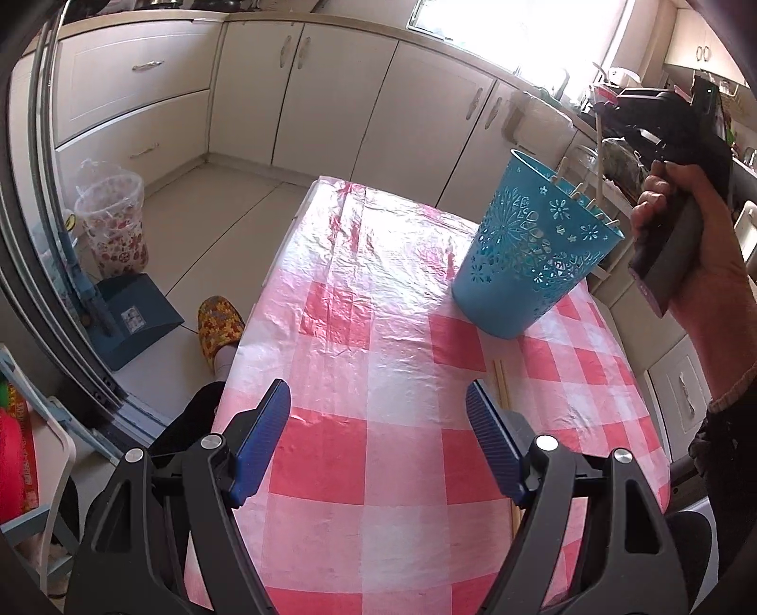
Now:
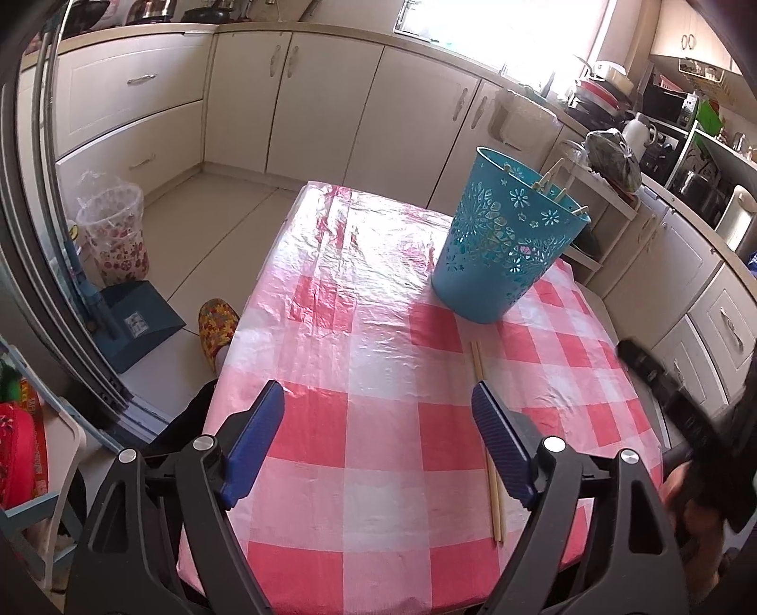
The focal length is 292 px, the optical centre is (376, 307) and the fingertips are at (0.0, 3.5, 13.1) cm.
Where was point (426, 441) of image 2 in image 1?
[448, 472]
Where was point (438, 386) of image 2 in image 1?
[461, 410]
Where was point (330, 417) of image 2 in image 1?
[347, 448]
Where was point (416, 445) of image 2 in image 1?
[437, 477]
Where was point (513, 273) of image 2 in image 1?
[543, 288]
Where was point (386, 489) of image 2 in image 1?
[406, 526]
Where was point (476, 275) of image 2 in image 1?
[504, 288]
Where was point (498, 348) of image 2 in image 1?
[520, 366]
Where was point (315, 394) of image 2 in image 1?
[330, 422]
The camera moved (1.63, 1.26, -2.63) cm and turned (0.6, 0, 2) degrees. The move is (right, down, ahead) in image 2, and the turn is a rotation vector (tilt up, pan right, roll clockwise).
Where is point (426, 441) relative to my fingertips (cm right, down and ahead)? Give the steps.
In image 1: (448, 472)
Lens distortion: too large to triangulate
Estimated depth ≈ 19.3 cm
Right of the camera ≈ 3.6 cm
Down from the camera ≈ 9.7 cm
Offset = (right, down, depth) - fingertips = (3.6, 9.7, 19.3) - (0.0, 3.5, 13.1) = (3.6, 6.2, 6.2) cm
Between the fingers? no
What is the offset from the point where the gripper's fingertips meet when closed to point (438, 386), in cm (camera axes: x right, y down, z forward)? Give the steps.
In image 1: (461, 410)
Lens distortion: too large to triangulate
Estimated depth ≈ 23.1 cm
Right of the camera ≈ 5.1 cm
Down from the camera ≈ 6.6 cm
Offset = (right, down, depth) - fingertips = (5.1, 6.6, 23.1) - (0.0, 3.5, 13.1) = (5.1, 3.1, 10.0) cm
Between the fingers? no
